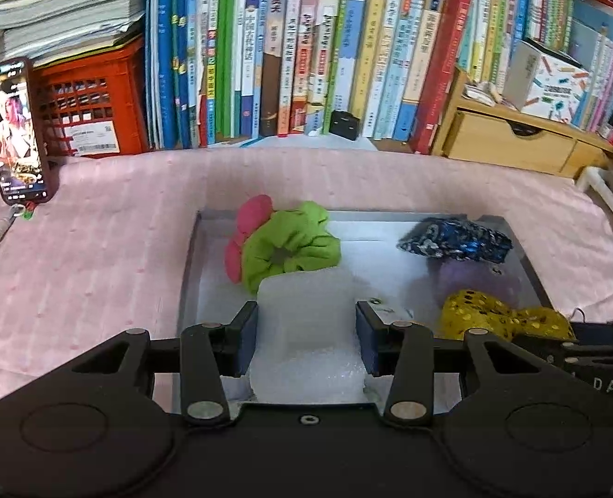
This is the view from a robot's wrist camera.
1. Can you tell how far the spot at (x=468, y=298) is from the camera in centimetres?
22cm
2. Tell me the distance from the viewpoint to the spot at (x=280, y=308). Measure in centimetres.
14cm
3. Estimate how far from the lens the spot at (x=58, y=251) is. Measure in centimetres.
26cm
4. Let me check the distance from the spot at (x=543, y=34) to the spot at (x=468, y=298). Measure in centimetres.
44cm
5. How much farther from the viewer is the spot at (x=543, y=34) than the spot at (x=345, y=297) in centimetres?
21cm
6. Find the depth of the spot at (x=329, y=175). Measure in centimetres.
38cm
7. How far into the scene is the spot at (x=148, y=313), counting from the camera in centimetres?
24cm
